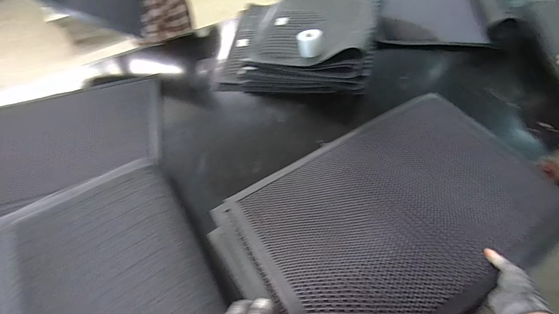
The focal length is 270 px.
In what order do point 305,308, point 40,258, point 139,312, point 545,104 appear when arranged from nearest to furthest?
point 305,308
point 139,312
point 40,258
point 545,104

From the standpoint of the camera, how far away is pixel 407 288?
1.590ft

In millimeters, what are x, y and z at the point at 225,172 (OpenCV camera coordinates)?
(-153, 44, 758)

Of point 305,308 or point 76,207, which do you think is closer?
point 305,308

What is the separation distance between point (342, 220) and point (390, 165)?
22.5 centimetres

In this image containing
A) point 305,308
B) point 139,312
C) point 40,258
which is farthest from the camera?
point 40,258

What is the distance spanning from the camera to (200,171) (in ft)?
2.460

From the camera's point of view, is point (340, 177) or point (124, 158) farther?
point (124, 158)

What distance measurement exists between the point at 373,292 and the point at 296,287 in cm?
13.6

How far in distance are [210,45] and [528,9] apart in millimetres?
1348

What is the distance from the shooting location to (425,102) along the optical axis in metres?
0.859

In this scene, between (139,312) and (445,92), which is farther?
(445,92)

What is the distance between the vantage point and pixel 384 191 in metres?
0.649

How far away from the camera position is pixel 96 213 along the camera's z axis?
0.620 meters

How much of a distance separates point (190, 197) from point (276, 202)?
225 mm

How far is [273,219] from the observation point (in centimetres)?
64.7

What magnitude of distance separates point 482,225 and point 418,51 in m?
0.688

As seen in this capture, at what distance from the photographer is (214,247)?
635 mm

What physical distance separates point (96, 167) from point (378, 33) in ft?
3.586

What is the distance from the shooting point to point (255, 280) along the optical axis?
58.9cm

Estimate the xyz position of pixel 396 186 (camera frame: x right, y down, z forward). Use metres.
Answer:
(0.286, 0.074, 0.660)

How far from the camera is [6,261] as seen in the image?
1.847 feet

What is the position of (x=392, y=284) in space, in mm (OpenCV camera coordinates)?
(203, 231, 486)
